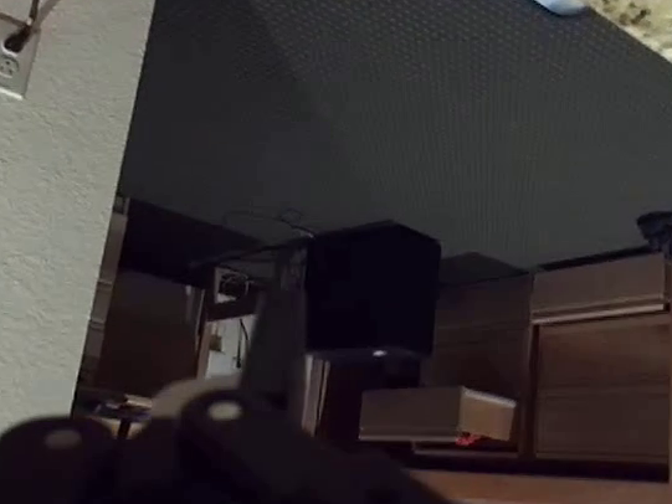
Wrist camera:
depth reading for the spot at pixel 399,142	2.49 metres
sensor-to-spot at pixel 615,282 distance	3.18 metres
foreground pick, the spot at pixel 604,279 vs the spot at pixel 436,30	the spot at pixel 436,30
viewer distance to the spot at pixel 547,471	3.13 metres
depth at the spot at pixel 263,380	0.13 metres
the spot at pixel 256,11 range from camera	1.94 metres
